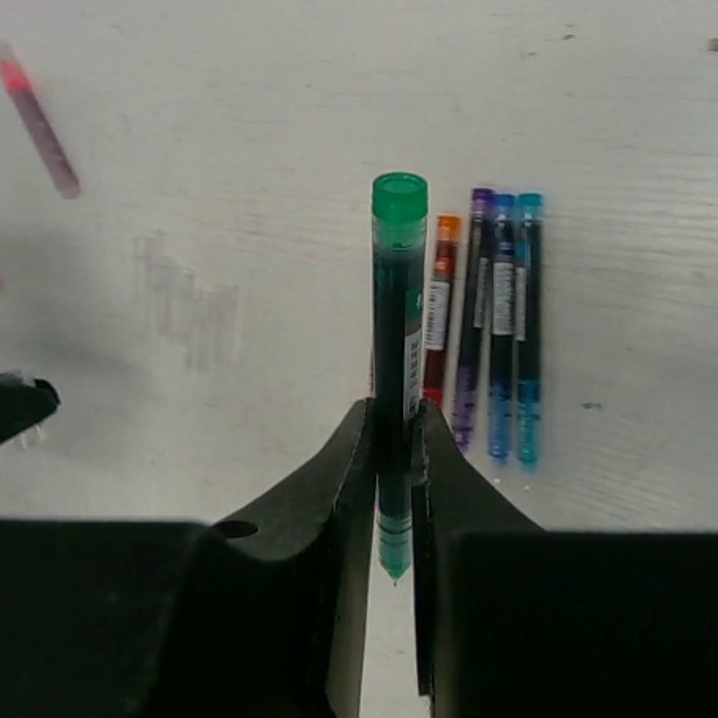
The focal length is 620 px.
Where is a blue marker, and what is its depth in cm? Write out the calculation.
Pixel: (503, 242)
Endpoints: (500, 464), (503, 195)
Size in pixels = sqrt((503 - 500)**2 + (464 - 195)**2) = 269 px
Real size ~ 11.5 cm
Depth = focal length * real size / size in pixels = 620 * 11.5 / 269 = 26.5 cm
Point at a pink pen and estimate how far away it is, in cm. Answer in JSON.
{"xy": [0, 52], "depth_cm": 40.5}
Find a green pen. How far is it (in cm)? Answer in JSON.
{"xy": [397, 192], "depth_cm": 10.3}
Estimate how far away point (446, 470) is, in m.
0.10
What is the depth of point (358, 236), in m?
0.29
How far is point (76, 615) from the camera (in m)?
0.03
